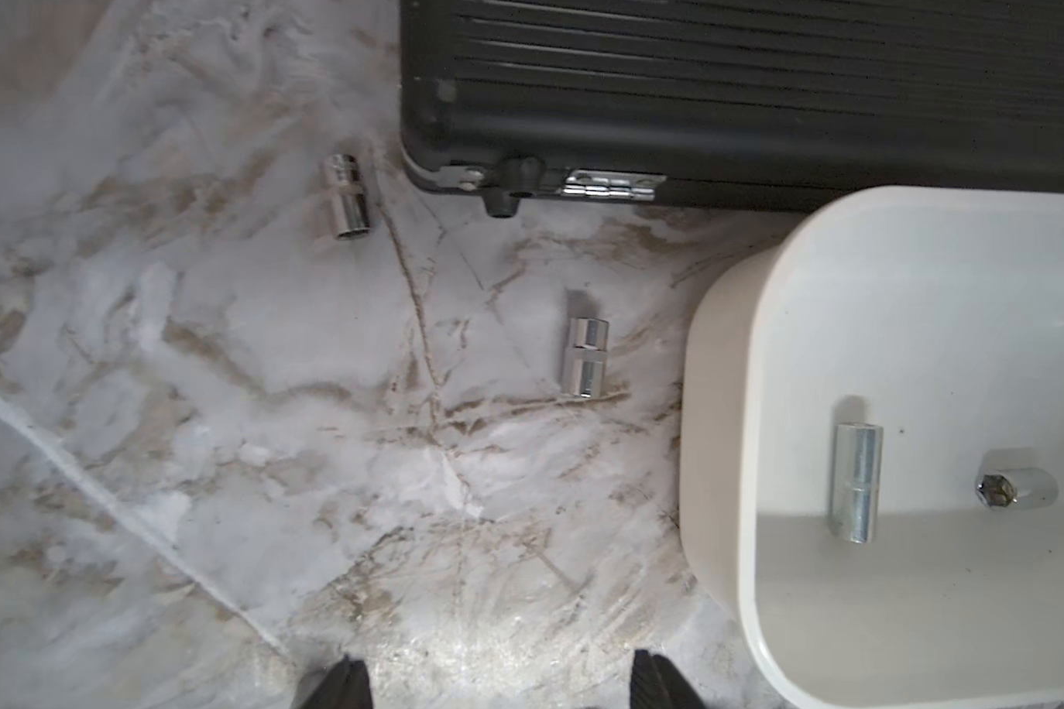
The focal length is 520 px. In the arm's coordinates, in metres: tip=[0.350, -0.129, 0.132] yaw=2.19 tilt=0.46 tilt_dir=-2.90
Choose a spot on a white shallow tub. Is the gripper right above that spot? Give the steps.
White shallow tub: at (1036, 329)
Going straight down, the gripper lands at: (451, 505)
Gap right in the image: about 0.277 m
Gap up in the image: about 0.069 m
Image right, in the arm's axes = (cos(yaw), sin(yaw)) = (cos(2.19), sin(2.19)) = (-0.580, 0.814)
Image up, in the arm's axes = (-sin(yaw), cos(yaw)) = (-0.814, -0.580)
Move = gap right * image right + gap up * image up = 0.277 * (-0.580, 0.814) + 0.069 * (-0.814, -0.580) = (-0.217, 0.185) m
Target = tip + move = (0.350, -0.129) + (-0.217, 0.185) = (0.133, 0.056) m
Distance to move = sqrt((-0.217)^2 + 0.185^2) = 0.285 m
Lined up (within 0.02 m)? 0.285 >= 0.02, so no
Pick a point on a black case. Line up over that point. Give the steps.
Black case: at (763, 55)
Going straight down, the gripper lands at: (451, 505)
Gap right in the image: about 0.088 m
Gap up in the image: about 0.140 m
Image right, in the arm's axes = (cos(yaw), sin(yaw)) = (cos(2.19), sin(2.19)) = (-0.580, 0.814)
Image up, in the arm's axes = (-sin(yaw), cos(yaw)) = (-0.814, -0.580)
Move = gap right * image right + gap up * image up = 0.088 * (-0.580, 0.814) + 0.140 * (-0.814, -0.580) = (-0.165, -0.010) m
Target = tip + move = (0.350, -0.129) + (-0.165, -0.010) = (0.185, -0.139) m
Distance to move = sqrt((-0.165)^2 + (-0.010)^2) = 0.165 m
Lined up before moving (within 0.02 m)? 0.165 >= 0.02, so no
